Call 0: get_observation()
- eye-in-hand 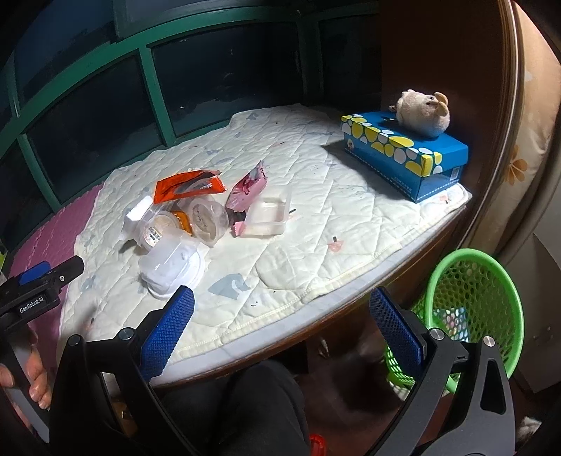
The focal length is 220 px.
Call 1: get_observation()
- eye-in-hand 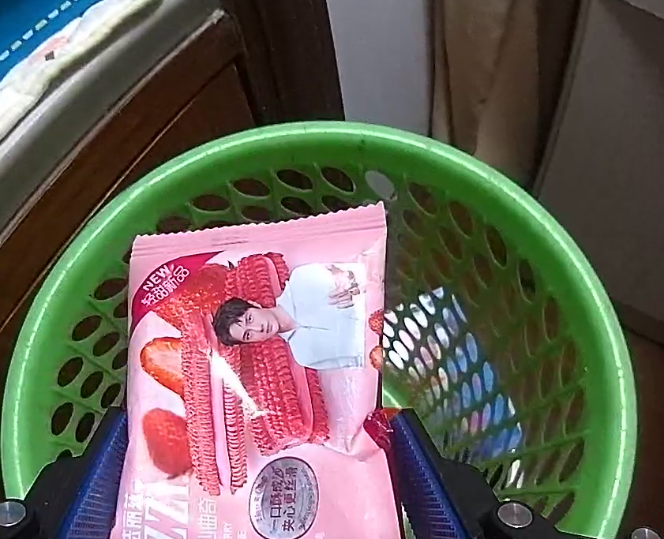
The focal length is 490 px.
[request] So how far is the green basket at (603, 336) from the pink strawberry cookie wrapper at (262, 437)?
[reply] 16.0 cm
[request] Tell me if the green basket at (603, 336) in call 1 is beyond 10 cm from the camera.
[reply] Yep
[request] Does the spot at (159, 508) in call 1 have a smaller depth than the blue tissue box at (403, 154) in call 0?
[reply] Yep
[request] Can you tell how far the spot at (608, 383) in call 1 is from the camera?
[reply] 18.1 cm
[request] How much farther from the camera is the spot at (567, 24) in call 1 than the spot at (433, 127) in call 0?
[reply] 32.9 cm
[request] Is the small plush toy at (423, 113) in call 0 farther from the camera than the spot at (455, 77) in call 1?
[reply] Nope
